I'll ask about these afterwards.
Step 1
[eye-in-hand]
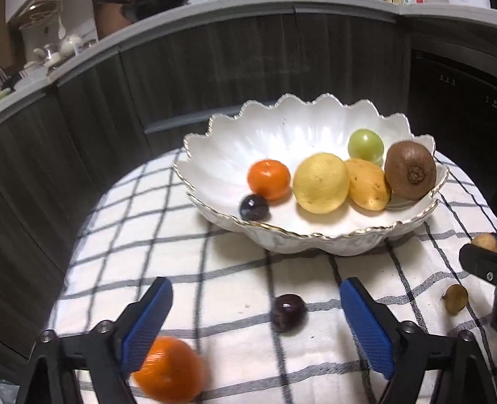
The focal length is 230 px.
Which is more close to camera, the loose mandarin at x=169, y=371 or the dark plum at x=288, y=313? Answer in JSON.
{"result": "loose mandarin"}
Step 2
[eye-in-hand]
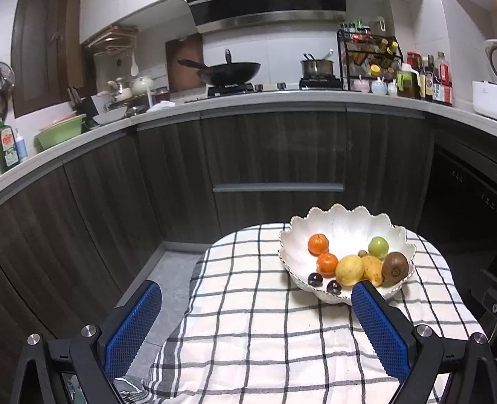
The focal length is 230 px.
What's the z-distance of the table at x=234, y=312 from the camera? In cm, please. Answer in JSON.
{"result_cm": 38.2}
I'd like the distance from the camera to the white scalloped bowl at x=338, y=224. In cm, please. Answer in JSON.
{"result_cm": 53.4}
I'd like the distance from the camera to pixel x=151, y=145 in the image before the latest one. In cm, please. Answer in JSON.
{"result_cm": 83.4}
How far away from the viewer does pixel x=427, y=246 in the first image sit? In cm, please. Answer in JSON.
{"result_cm": 17.2}
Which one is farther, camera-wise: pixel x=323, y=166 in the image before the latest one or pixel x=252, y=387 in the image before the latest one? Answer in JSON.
{"result": "pixel x=323, y=166 in the image before the latest one"}
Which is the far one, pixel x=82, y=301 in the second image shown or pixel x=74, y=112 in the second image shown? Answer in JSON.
{"result": "pixel x=74, y=112 in the second image shown"}
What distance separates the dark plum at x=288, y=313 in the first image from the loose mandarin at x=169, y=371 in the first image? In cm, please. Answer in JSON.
{"result_cm": 8.4}
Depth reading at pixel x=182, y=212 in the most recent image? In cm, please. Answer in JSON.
{"result_cm": 116.7}
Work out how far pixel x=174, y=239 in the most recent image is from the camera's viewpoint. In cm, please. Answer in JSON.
{"result_cm": 127.4}
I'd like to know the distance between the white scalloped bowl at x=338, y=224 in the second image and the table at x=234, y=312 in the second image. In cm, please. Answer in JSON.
{"result_cm": 32.3}
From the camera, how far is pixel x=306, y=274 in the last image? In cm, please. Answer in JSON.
{"result_cm": 43.5}
